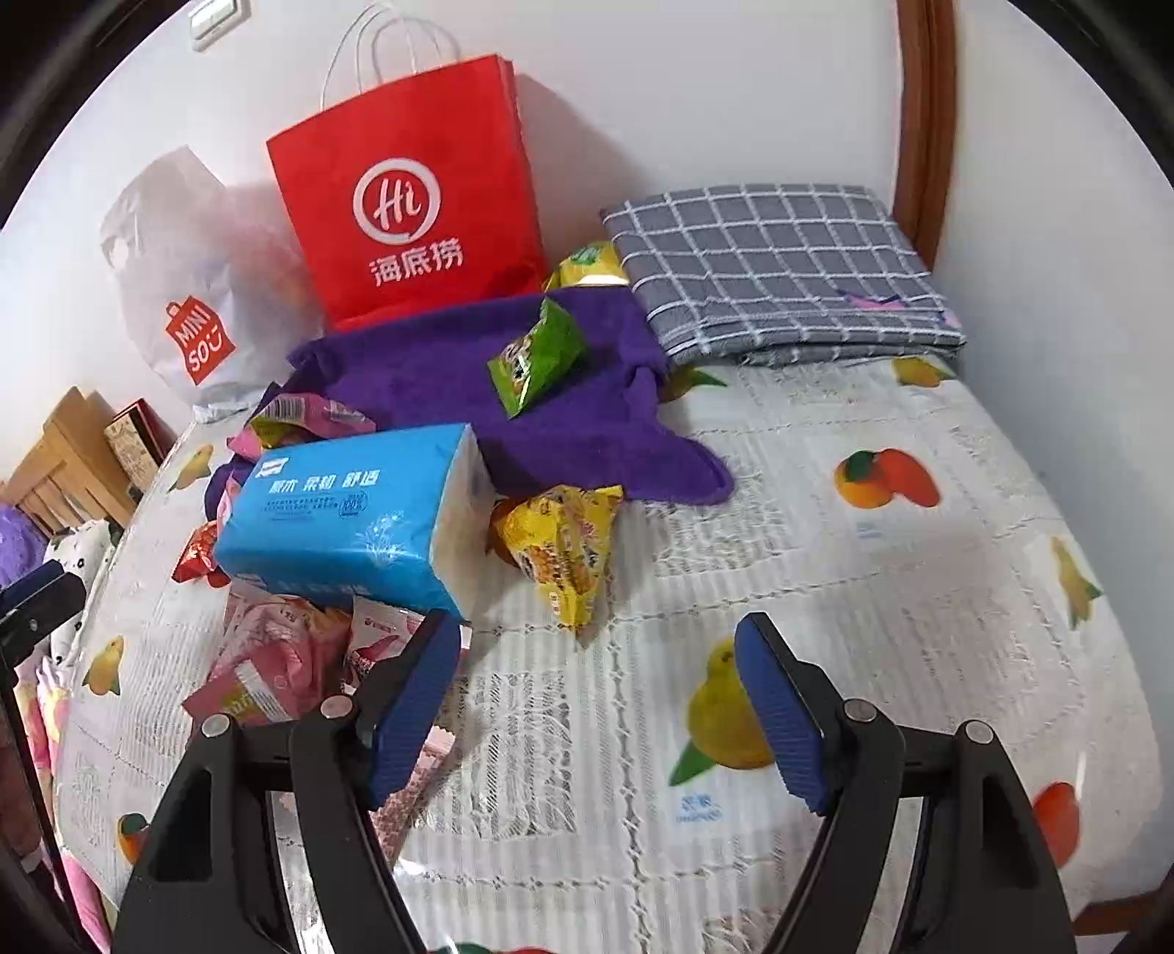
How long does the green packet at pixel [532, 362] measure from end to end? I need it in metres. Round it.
approx. 0.08 m
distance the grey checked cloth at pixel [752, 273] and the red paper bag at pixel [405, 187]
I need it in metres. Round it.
approx. 0.32 m
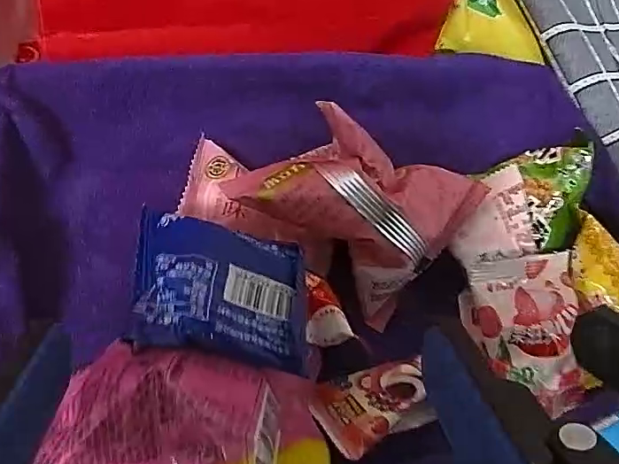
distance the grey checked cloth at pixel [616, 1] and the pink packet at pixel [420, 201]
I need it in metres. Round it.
approx. 0.32 m
